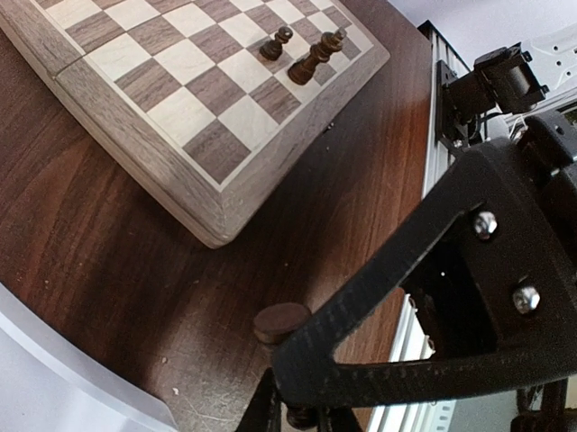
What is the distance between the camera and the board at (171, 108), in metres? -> 0.154 meters.
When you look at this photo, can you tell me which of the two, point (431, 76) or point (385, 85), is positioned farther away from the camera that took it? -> Point (431, 76).
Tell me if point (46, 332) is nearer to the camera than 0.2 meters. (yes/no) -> Yes.
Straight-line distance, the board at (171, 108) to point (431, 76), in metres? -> 0.404 meters.
